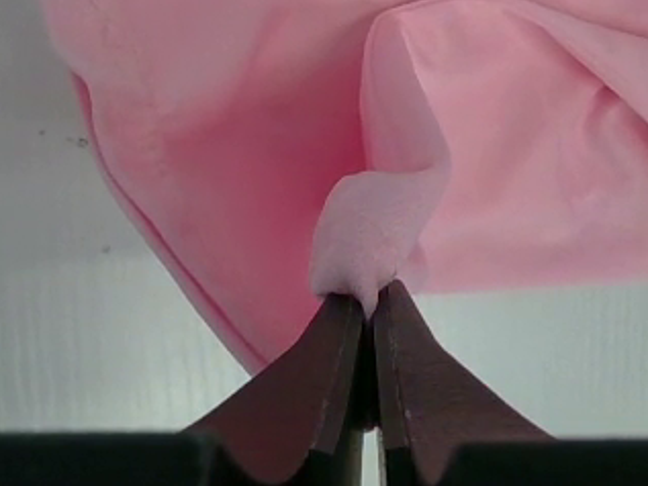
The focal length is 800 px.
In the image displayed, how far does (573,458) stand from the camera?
1.28 inches

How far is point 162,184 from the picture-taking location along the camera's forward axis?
24.9 cm

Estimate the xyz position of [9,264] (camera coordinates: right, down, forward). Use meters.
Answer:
(-0.094, 0.006, 0.247)

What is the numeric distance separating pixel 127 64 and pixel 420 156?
0.296 feet

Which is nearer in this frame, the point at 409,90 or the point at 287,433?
the point at 287,433

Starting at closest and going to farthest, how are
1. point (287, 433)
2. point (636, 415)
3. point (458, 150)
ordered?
point (287, 433), point (458, 150), point (636, 415)

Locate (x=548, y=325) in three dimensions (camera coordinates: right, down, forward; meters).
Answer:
(0.086, 0.032, 0.304)

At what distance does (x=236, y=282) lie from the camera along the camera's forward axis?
25.6 cm

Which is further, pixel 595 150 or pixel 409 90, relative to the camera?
pixel 595 150

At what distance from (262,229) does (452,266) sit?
2.86 inches

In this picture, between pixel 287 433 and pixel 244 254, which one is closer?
pixel 287 433

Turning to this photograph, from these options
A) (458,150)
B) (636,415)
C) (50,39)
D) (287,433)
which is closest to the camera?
(287,433)

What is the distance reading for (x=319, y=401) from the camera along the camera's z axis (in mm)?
88

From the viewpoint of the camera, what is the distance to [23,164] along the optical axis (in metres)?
0.242

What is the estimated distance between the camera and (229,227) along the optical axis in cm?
25.5

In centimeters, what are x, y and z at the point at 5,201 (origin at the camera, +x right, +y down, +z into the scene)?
(-9.4, -1.3, 24.3)

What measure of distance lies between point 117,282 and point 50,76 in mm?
66

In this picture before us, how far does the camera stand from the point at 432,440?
76 millimetres

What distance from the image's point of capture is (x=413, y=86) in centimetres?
25.1

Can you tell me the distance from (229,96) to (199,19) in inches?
0.98

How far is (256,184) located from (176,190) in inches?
0.97

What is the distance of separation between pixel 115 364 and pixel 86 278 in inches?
1.16

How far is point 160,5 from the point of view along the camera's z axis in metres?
0.235
